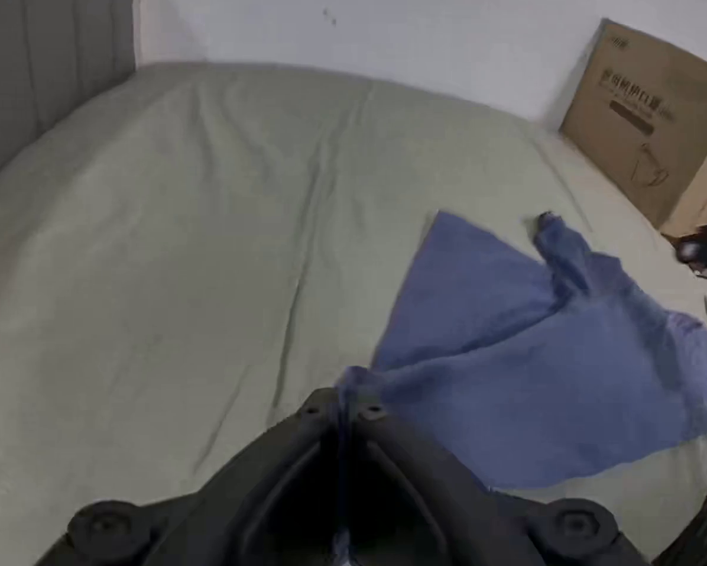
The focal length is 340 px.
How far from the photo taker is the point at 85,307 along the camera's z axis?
24.4 centimetres

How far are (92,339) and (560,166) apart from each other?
0.97m

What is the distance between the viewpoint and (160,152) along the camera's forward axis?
419 millimetres

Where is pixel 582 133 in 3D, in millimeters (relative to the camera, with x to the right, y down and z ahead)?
(828, -511, 942)

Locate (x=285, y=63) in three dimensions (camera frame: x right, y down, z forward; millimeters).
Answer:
(-202, -657, 852)

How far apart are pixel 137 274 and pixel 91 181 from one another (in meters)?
0.20

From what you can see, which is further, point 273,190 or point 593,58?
point 593,58

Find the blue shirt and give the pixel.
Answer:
[526,349]

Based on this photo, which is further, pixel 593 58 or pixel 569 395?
pixel 593 58

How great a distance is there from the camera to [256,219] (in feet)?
1.19

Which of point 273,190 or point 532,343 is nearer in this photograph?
point 532,343

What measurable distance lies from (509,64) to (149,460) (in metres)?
1.28

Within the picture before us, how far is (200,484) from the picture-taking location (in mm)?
187

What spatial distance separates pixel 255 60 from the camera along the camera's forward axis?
830 mm

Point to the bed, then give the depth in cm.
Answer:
(139, 257), 29.4 cm

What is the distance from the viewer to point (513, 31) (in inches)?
31.20

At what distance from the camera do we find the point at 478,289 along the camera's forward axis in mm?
354

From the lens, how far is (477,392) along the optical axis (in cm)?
26.5

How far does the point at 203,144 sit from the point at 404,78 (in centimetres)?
74.3
